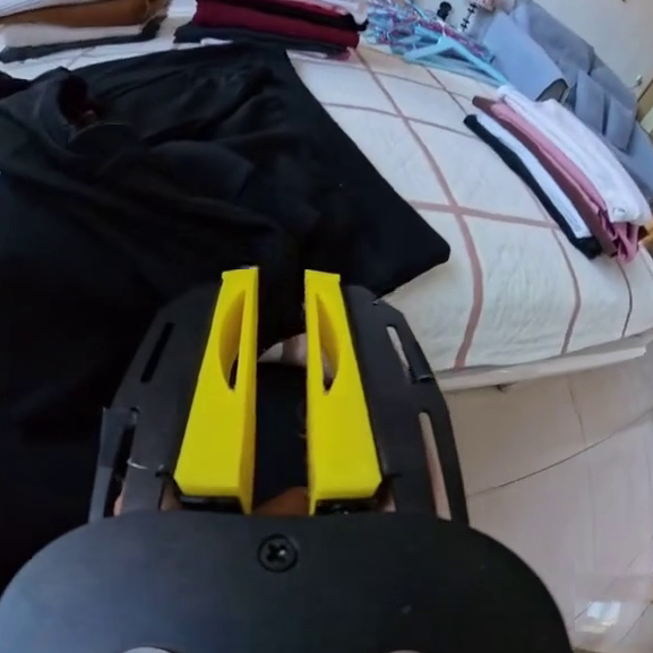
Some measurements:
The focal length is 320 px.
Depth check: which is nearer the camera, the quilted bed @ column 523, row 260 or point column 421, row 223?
Point column 421, row 223.
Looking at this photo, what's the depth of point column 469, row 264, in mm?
274 mm.
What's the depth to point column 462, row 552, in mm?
48 mm.
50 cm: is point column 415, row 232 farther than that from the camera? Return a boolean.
False
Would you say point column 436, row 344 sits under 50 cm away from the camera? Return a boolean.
True
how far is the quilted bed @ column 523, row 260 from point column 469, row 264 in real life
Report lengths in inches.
3.2 in.
